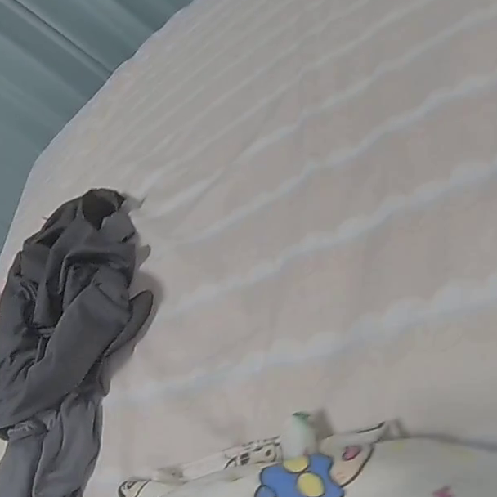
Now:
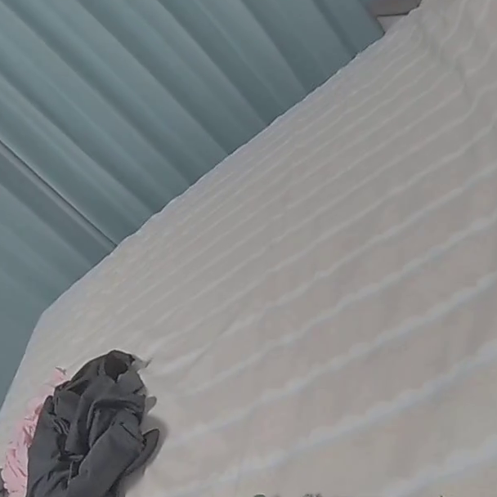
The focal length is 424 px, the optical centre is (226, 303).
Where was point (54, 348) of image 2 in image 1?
[43, 197]
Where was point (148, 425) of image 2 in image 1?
[138, 285]
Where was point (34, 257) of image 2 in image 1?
[25, 99]
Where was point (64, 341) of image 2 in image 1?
[53, 187]
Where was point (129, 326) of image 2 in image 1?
[122, 160]
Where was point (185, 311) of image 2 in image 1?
[191, 132]
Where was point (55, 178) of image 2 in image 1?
[39, 4]
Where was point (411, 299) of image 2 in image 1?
out of view
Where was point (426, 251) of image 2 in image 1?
out of view
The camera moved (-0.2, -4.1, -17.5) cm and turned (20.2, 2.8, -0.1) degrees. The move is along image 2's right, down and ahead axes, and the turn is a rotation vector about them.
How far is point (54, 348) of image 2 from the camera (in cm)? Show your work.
Same point in image 1: (43, 197)
Lens distortion: too large to triangulate
Depth ≈ 117.3 cm
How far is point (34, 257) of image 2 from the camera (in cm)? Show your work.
Same point in image 1: (25, 99)
Lens distortion: too large to triangulate
Depth ≈ 169.9 cm
